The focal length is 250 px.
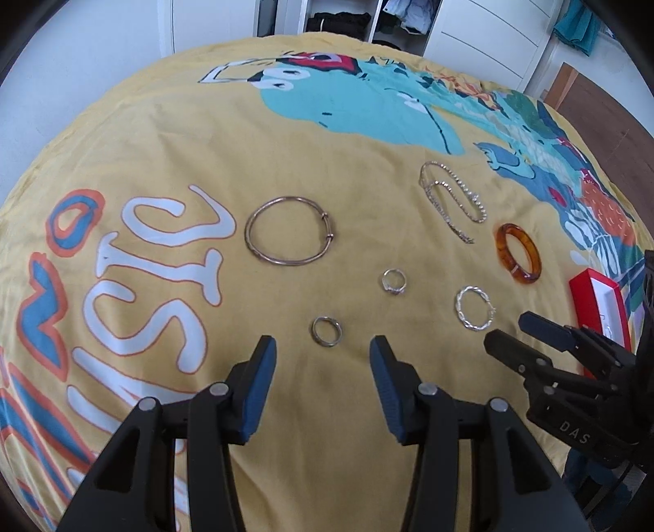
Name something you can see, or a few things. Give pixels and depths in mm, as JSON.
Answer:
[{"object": "setting", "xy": [394, 282], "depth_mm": 184}]

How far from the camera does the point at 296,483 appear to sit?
0.102m

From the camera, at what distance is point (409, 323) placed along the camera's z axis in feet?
0.554

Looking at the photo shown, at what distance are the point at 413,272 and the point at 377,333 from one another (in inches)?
2.35

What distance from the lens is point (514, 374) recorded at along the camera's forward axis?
156 millimetres

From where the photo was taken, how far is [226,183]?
19.7cm

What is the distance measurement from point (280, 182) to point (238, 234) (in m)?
0.065

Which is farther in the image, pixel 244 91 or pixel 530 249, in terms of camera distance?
pixel 244 91

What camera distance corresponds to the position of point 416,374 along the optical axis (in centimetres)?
8.6

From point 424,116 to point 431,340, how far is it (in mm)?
369

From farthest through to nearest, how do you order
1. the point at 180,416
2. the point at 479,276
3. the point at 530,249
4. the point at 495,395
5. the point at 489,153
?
the point at 489,153 → the point at 530,249 → the point at 479,276 → the point at 495,395 → the point at 180,416

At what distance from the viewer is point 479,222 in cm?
22.8

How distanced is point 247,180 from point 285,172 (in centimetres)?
3.6

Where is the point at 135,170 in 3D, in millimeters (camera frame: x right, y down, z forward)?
(-193, -108, 186)

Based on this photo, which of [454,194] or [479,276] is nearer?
[479,276]

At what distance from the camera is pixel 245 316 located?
15.0 centimetres

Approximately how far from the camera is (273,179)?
0.691 ft

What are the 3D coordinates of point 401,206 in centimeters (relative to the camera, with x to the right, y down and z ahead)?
(7.1, -6.4, 21.7)
